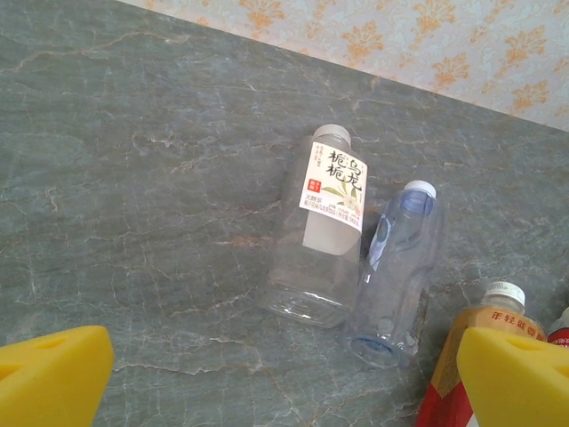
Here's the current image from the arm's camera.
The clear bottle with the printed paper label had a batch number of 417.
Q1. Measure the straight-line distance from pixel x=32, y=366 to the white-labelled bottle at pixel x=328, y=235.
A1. About 218 mm.

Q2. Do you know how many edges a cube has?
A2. Twelve edges

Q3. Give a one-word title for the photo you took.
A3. Bottles

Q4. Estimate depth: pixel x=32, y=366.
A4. Approximately 67 mm.

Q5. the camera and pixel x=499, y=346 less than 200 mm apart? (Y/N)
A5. Y

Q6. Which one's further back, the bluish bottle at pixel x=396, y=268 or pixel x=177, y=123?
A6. Pixel x=177, y=123 is the farther one.

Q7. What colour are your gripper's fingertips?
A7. My gripper's fingertips are yellow.

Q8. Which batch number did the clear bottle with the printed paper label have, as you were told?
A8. Its batch number was 417.

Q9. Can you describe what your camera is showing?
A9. Several plastic bottles lie on a dark, veined surface beside a pale wall with a floral pattern, with parts of my gripper at the lower edges.

